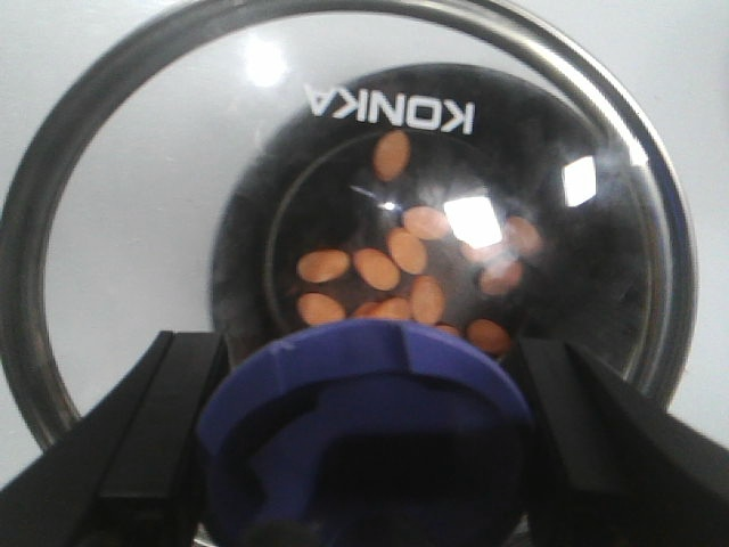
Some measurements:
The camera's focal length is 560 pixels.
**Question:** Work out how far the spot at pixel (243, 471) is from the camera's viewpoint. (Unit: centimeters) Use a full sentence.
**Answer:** The spot at pixel (243, 471) lies at roughly 8.9 centimeters from the camera.

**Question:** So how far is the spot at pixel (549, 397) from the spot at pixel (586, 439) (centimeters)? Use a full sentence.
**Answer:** The distance separating the spot at pixel (549, 397) and the spot at pixel (586, 439) is roughly 1.0 centimeters.

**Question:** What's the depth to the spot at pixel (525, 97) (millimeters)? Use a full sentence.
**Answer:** The z-distance from the camera to the spot at pixel (525, 97) is 220 millimeters.

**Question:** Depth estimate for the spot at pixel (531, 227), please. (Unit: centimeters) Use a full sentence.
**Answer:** The distance from the camera to the spot at pixel (531, 227) is 23.5 centimeters.

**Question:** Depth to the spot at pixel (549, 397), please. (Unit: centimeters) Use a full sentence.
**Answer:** Relative to the camera, the spot at pixel (549, 397) sits at a depth of 9.2 centimeters.

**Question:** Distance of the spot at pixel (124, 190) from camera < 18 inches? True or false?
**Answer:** True

